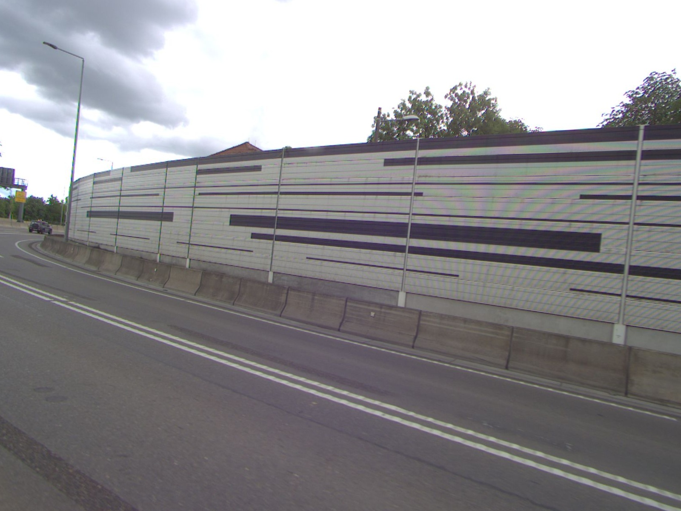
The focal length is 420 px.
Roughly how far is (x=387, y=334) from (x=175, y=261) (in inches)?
463

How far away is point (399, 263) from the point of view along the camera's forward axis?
11.4 metres

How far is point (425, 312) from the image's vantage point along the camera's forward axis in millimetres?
9415

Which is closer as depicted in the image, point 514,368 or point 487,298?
point 514,368

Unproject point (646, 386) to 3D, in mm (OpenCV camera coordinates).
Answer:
(5325, 2191, 7105)

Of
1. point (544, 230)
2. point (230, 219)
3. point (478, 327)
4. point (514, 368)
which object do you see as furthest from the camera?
point (230, 219)

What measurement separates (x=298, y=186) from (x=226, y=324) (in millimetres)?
5864

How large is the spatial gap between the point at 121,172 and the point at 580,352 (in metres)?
22.7

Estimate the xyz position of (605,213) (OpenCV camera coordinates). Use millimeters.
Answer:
(5648, -869, 8820)

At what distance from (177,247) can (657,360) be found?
16.6m

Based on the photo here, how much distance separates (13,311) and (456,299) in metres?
9.23

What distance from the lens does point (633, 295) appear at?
334 inches

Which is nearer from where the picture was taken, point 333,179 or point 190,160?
point 333,179

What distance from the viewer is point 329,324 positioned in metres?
10.6

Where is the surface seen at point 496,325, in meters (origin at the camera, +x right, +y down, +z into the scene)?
(3.23, 1.40, 8.58)

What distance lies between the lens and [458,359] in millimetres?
8753

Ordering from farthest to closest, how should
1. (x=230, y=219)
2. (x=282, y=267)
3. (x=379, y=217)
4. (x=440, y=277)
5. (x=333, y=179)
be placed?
(x=230, y=219) → (x=282, y=267) → (x=333, y=179) → (x=379, y=217) → (x=440, y=277)

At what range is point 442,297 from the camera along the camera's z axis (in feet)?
35.2

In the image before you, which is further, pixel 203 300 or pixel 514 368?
pixel 203 300

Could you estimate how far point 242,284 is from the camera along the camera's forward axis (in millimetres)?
12911

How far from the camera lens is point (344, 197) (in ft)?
41.5

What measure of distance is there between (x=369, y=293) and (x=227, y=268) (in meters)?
6.34

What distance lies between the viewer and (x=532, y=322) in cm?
952
